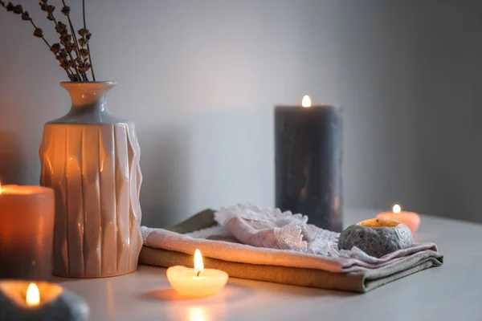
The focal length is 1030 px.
Distance, the white ceramic vase @ (92, 186) to the gray stone object @ (376, 237) (m)?
Answer: 0.234
From the camera, how far is the folded linen towel @ (281, 259) (m)?
Answer: 0.805
What is the depth value of the gray pillar candle @ (310, 162) (m)?
Answer: 0.993
What's the camera's distance to the white ceramic vase (m)?
Answer: 0.815
What's the depth to the lit tealight candle @ (197, 278) (m)?
Answer: 0.763
